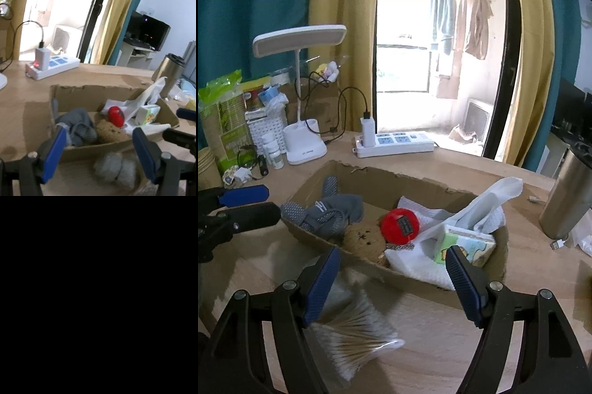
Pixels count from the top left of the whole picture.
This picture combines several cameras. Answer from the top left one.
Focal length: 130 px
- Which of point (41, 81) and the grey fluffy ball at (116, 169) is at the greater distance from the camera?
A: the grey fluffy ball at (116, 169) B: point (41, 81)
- B
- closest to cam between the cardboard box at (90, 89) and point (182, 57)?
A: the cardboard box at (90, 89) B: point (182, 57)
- A
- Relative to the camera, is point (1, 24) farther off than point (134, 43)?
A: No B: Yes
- A
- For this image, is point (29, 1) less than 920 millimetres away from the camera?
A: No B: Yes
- A
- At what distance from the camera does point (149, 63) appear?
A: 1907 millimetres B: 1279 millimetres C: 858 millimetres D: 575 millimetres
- A
